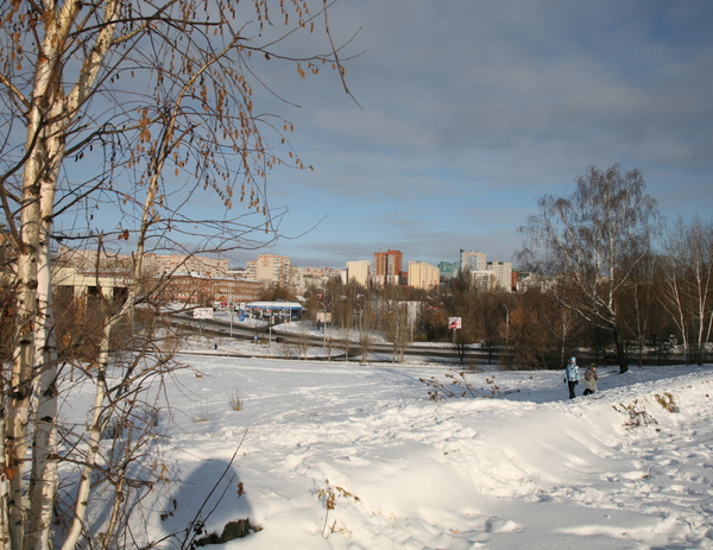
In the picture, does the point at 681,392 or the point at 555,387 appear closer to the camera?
the point at 681,392

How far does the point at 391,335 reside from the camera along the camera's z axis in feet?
165

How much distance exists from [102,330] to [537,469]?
637 centimetres

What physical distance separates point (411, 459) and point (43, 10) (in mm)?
5682

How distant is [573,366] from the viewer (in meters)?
16.1

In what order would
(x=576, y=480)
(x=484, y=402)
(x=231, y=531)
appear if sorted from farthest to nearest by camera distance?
(x=484, y=402)
(x=576, y=480)
(x=231, y=531)

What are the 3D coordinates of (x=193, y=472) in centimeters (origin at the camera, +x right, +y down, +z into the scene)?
(-166, 201, 519)

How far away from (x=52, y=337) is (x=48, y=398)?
31 cm

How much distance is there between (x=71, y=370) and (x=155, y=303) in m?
0.68

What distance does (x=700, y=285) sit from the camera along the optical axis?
2614 cm

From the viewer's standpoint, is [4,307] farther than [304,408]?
No

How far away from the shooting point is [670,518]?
18.1 ft

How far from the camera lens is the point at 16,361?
250 centimetres

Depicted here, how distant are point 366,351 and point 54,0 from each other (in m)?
42.5

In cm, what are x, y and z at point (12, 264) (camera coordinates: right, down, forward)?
(-180, -6, 266)

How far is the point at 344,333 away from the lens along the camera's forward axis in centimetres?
6247

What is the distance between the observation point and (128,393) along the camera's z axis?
2906 mm

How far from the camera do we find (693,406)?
12.1 meters

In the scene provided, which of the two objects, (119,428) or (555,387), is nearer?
(119,428)

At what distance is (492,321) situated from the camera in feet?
174

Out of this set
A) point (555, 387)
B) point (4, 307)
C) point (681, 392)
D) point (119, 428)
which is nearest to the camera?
point (4, 307)

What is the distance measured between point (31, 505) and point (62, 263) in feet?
4.35

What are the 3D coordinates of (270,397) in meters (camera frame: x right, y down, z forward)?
(-3.14, 4.46, 18.55)
